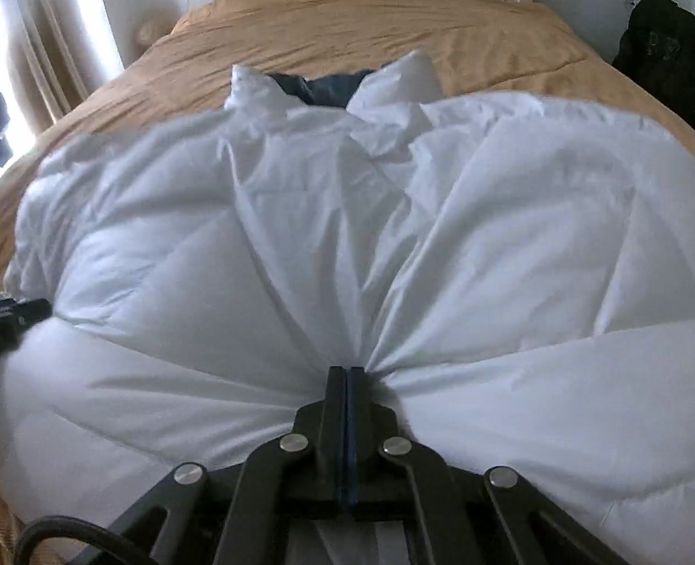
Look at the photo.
Find a white puffer jacket and give the pixel.
(379, 237)
